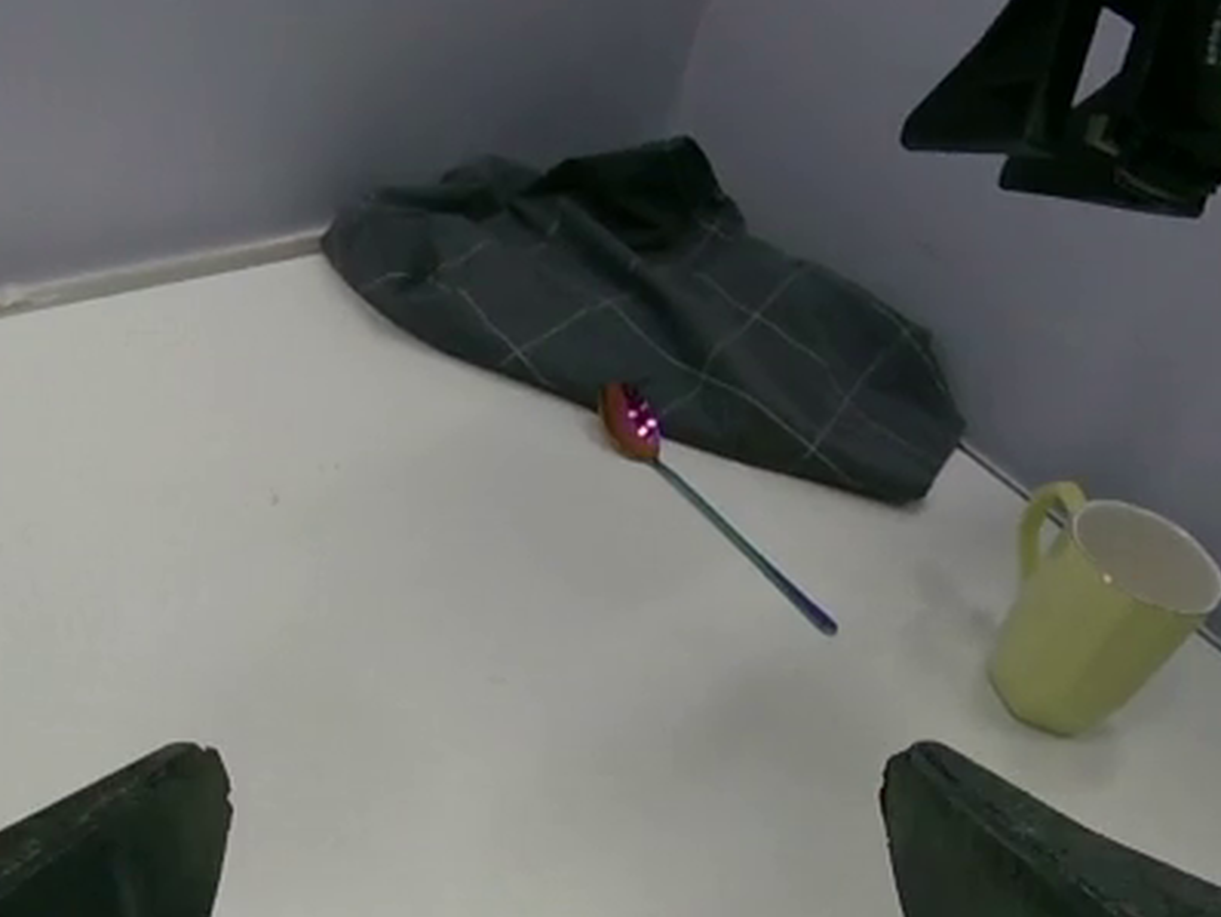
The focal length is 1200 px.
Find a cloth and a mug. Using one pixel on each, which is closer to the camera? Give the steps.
Cloth: pixel (602, 268), depth ≈ 82.6 cm
Mug: pixel (1127, 587), depth ≈ 62.4 cm
Depths: 62.4 < 82.6
Closer to the camera: mug
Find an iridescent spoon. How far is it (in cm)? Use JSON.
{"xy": [630, 418], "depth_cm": 72.0}
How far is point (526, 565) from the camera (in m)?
0.631
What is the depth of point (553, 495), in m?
0.678
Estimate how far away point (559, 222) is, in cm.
84.1
